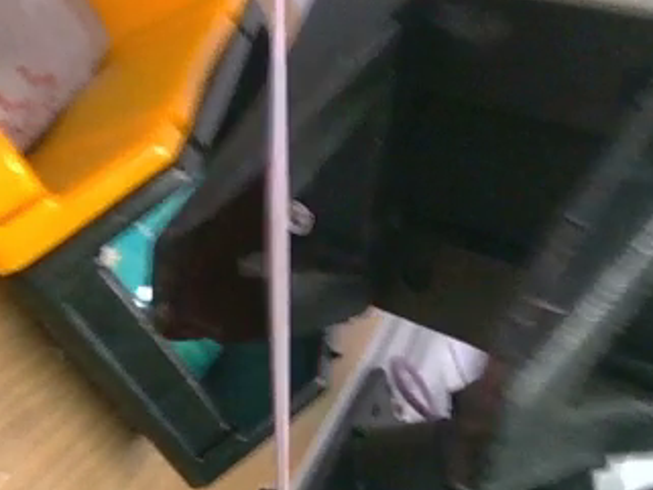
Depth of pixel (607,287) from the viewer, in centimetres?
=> 8.8 centimetres
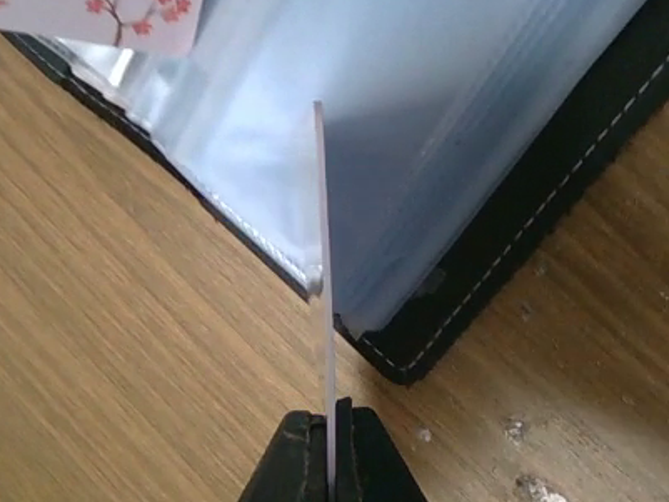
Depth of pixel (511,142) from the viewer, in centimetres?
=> 10.1 centimetres
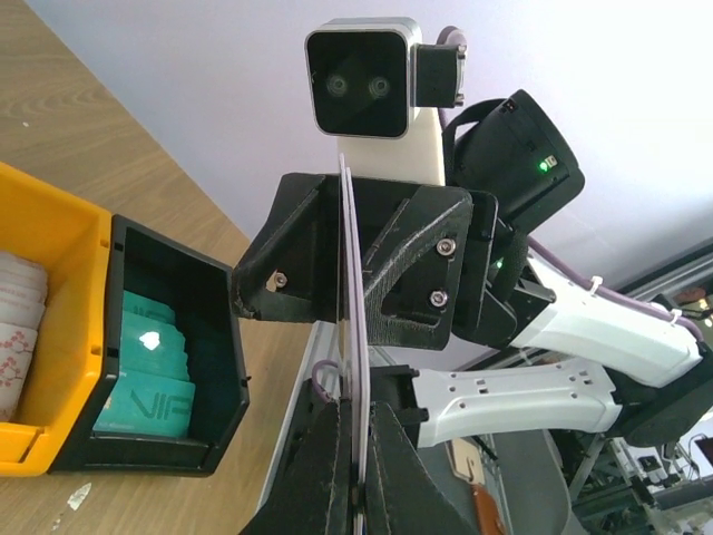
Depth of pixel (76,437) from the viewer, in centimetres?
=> 26.0 centimetres
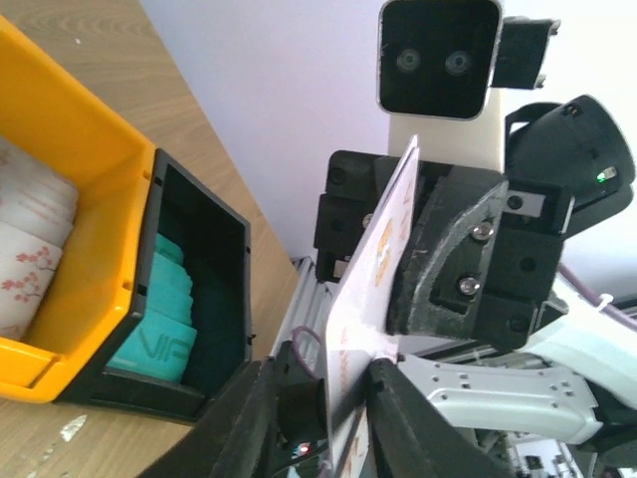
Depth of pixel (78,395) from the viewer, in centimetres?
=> 22.4 centimetres
